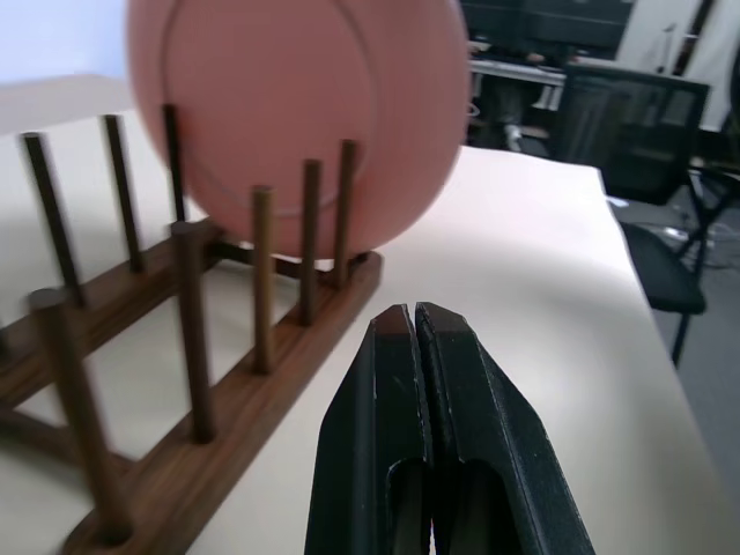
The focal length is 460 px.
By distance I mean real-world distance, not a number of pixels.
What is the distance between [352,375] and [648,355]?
244 millimetres

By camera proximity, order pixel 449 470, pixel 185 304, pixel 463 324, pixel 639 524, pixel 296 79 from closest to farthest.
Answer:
pixel 449 470 → pixel 463 324 → pixel 185 304 → pixel 639 524 → pixel 296 79

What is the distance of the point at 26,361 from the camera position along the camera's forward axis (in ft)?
0.595

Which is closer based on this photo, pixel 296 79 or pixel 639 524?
pixel 639 524

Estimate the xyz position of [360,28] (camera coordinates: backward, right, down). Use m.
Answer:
(-0.201, -0.005, -0.113)

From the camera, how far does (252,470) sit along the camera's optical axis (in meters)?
0.169

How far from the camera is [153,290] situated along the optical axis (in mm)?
240

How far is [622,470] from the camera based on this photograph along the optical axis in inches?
7.34

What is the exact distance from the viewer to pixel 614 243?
389 mm

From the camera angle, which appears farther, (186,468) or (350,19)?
(350,19)

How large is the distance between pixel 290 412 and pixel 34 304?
0.130 m

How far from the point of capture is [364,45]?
20.4 centimetres

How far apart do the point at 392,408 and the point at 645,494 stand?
16.8cm

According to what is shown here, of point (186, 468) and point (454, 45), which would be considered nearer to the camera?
point (186, 468)

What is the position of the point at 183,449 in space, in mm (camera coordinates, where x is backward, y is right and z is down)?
(-147, -61, 55)

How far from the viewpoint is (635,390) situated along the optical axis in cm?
23.0

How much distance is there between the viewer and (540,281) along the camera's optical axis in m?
0.315

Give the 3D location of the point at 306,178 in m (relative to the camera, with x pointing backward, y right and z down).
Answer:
(-0.189, -0.027, -0.043)

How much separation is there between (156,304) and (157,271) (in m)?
0.018

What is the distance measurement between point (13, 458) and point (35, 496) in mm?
21

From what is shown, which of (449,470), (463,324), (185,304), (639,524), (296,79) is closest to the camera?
(449,470)

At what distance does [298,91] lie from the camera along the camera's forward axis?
8.89 inches

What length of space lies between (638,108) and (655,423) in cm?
125.6
